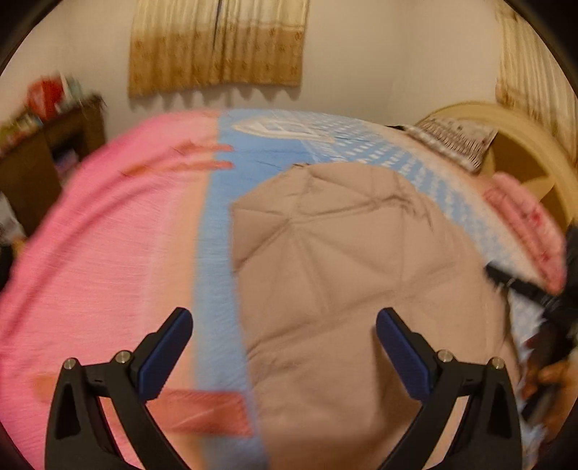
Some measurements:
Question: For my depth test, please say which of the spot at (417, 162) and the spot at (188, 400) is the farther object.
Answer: spot at (417, 162)

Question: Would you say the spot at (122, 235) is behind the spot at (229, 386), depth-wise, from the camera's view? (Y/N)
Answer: Y

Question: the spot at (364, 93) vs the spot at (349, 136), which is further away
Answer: spot at (364, 93)

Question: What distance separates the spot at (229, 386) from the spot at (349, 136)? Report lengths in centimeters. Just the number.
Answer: 83.6

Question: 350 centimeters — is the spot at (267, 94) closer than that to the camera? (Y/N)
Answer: Y

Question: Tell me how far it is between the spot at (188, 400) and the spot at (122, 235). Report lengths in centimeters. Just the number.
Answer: 24.1

